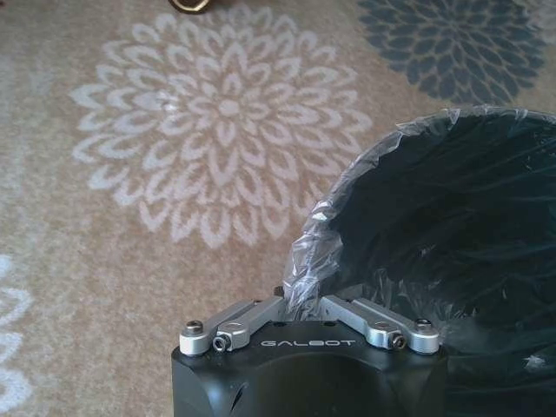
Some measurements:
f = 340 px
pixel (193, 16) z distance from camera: 58.7 cm
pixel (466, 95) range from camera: 60.8 cm
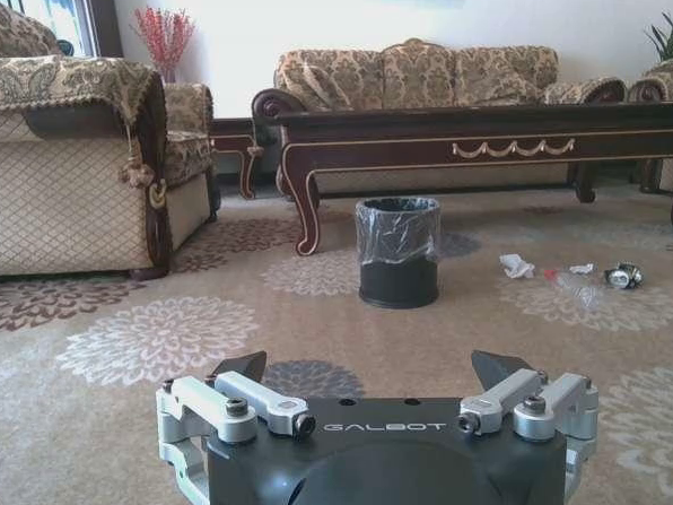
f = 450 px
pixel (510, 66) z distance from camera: 315.0 cm
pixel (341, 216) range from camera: 230.3 cm
